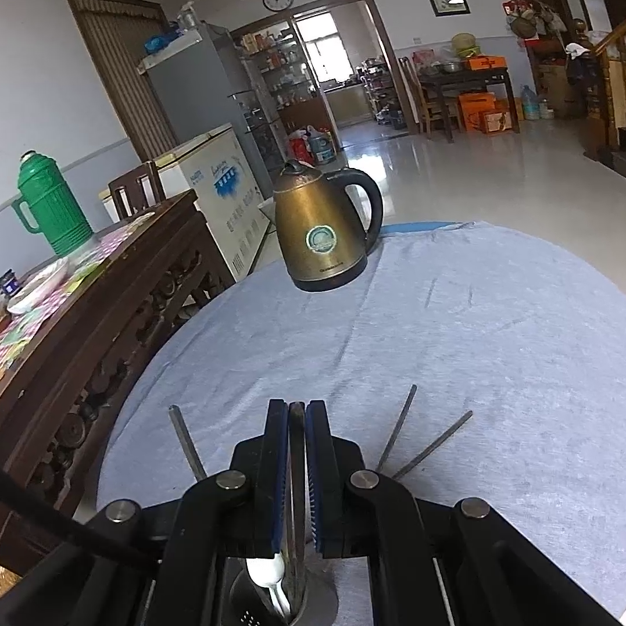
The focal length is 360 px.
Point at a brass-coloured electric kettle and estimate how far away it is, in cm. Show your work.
Location: (326, 246)
Edge pixels: (328, 174), (328, 289)
Size in pixels = 289 - 174 = 115 px
True size: about 20.9 cm
Depth = focal length * true size / size in pixels = 360 * 20.9 / 115 = 65.4 cm
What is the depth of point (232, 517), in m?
0.07
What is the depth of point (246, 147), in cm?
262.0
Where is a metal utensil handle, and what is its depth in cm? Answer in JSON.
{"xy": [468, 414], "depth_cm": 35.5}
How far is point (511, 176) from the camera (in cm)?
212.3
